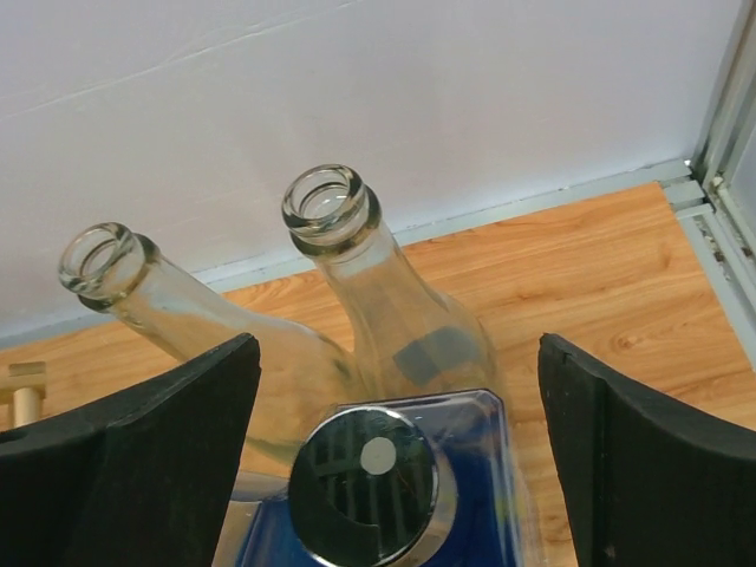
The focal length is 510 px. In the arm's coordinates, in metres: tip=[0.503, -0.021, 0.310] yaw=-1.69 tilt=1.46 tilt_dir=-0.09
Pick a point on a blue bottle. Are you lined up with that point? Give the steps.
Blue bottle: pixel (403, 496)
Where the gripper would land, going straight down: (499, 510)
Gap right in the picture ≈ 0.005 m (measured in the arm's xy plane; from this camera angle, the point appears left of the landing spot)
Gap up in the picture ≈ -0.044 m (measured in the arm's xy plane; from this camera angle, the point appears above the landing spot)
Picture right, in the arm's axes = (cos(yaw), sin(yaw)) = (cos(-1.69), sin(-1.69)) = (-0.119, -0.993)
Picture up, in the arm's axes = (-sin(yaw), cos(yaw)) = (0.993, -0.119)
Move = gap right · picture right + gap up · picture up = 0.005 · (-0.119, -0.993) + (-0.044) · (0.993, -0.119) = (-0.044, 0.000) m
Target = tip + move = (0.503, -0.021) + (-0.044, 0.000) = (0.459, -0.021) m
Length of the move = √((-0.044)² + 0.000²) = 0.044 m
Lined up (within 0.02 m)? 0.044 ≥ 0.02, so no
